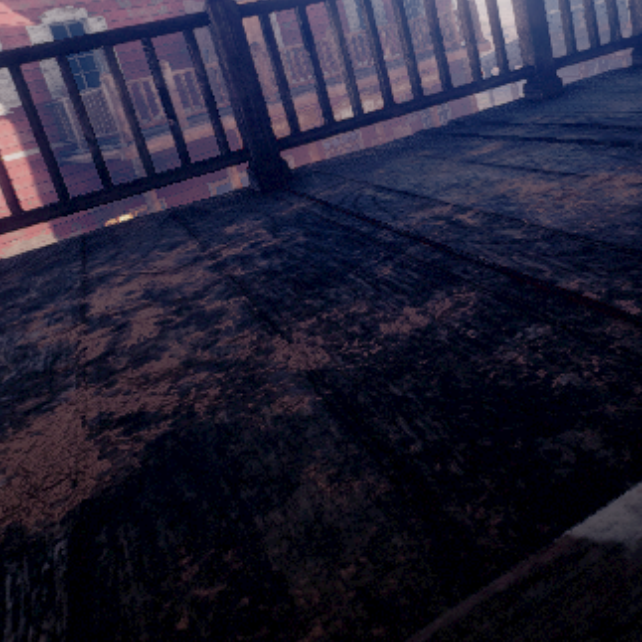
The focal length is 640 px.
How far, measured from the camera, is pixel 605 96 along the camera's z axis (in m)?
3.26

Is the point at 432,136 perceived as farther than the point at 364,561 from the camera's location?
Yes

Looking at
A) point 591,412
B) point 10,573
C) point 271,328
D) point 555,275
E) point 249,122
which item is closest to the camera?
point 591,412

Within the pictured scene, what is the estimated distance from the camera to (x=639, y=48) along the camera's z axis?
13.1 ft

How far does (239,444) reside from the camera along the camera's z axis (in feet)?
3.77

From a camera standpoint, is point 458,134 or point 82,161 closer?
point 458,134

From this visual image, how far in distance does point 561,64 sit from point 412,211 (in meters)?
2.39

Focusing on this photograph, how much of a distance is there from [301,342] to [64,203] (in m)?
2.11

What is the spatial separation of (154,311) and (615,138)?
1.84 metres

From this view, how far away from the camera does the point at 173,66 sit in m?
13.8

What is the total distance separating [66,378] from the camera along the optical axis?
1648 mm

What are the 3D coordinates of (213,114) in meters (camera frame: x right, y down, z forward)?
(-0.54, -1.06, 3.22)

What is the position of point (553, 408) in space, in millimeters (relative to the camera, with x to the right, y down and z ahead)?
(366, 133, 988)

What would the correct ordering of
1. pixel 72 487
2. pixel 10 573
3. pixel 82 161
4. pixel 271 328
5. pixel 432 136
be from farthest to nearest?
pixel 82 161
pixel 432 136
pixel 271 328
pixel 72 487
pixel 10 573

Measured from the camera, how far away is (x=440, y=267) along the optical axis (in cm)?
166

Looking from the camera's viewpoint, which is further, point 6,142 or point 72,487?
point 6,142

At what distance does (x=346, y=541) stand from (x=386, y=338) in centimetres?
56

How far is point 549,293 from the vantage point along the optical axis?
1.34 meters

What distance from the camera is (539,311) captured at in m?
1.28

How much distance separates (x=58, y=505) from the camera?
115cm

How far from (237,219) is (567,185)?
1468mm

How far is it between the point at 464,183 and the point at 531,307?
1140 mm

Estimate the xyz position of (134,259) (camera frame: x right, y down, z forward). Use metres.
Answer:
(-0.71, -0.26, 2.60)
